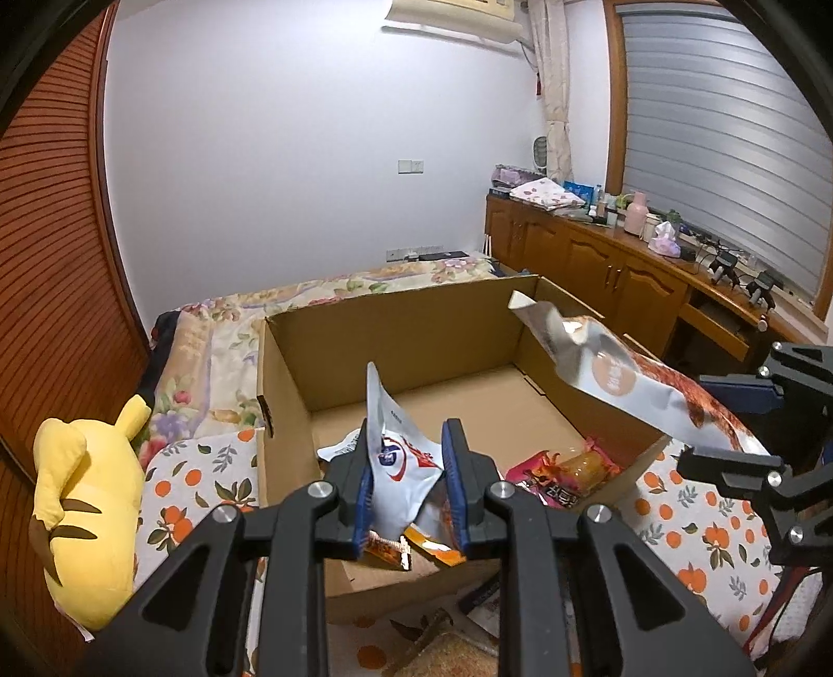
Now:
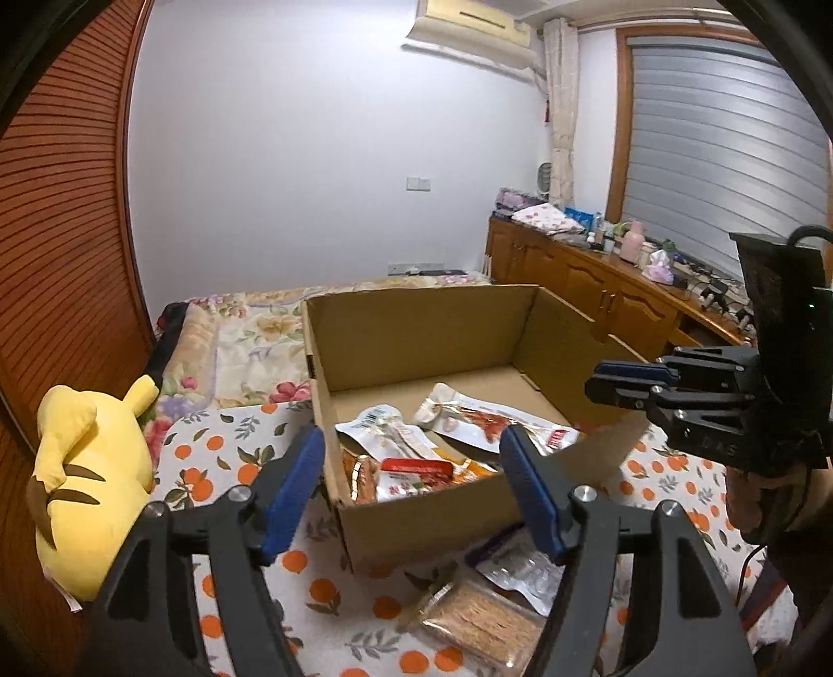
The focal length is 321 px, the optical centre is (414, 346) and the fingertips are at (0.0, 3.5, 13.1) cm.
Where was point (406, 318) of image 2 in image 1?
[385, 326]
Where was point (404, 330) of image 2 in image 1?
[384, 340]
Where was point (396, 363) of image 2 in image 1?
[382, 374]
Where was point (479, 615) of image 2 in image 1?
[468, 669]
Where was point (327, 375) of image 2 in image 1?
[304, 395]
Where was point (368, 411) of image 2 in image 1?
[353, 433]
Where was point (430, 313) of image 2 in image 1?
[414, 318]
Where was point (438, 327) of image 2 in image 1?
[424, 332]
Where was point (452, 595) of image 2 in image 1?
[439, 649]
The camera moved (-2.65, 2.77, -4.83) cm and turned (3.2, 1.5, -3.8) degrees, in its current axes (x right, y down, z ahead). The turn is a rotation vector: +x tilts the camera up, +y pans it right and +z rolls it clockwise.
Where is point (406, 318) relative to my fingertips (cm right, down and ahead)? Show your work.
In image 1: (385, 326)
Lens distortion: small
With the camera's turn undone = (385, 326) rotated by (-3.2, -1.5, 3.8) degrees = (377, 342)
Shift in x = 377 - 406 = -29 px
Pixels from centre = 377 - 414 = -37 px
Depth = (focal length * move right - pixels from centre * move ahead) / shift = (321 * (-2.65) - (-37) * (-4.83)) / (-29) = (-850.65 - 178.71) / (-29) = -1029.36 / (-29) = 35.5 cm
Right of the camera = (x - centre x) * depth / focal length = (406 - 414) * 35.5 / 321 = -0.9 cm
Down from the camera = (y - centre y) * depth / focal length = (318 - 346) * 35.5 / 321 = -3.1 cm
From the fingertips = (right, down, depth) - fingertips = (-0.9, -3.1, 35.5) - (0.0, 3.5, 13.1) = (-0.9, -6.6, 22.4) cm
Is that point where the fingertips would close? no
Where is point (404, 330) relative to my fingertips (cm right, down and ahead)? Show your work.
In image 1: (384, 340)
Lens distortion: small
With the camera's turn undone = (384, 340) rotated by (-3.2, -1.5, 3.8) degrees = (375, 356)
Shift in x = 375 - 404 = -29 px
Pixels from centre = 375 - 414 = -39 px
Depth = (focal length * move right - pixels from centre * move ahead) / shift = (321 * (-2.65) - (-39) * (-4.83)) / (-29) = (-850.65 - 188.37) / (-29) = -1039.02 / (-29) = 35.8 cm
Right of the camera = (x - centre x) * depth / focal length = (404 - 414) * 35.8 / 321 = -1.1 cm
Down from the camera = (y - centre y) * depth / focal length = (330 - 346) * 35.8 / 321 = -1.8 cm
From the fingertips = (right, down, depth) - fingertips = (-1.1, -1.8, 35.8) - (0.0, 3.5, 13.1) = (-1.1, -5.3, 22.7) cm
Is that point where the fingertips would close? no
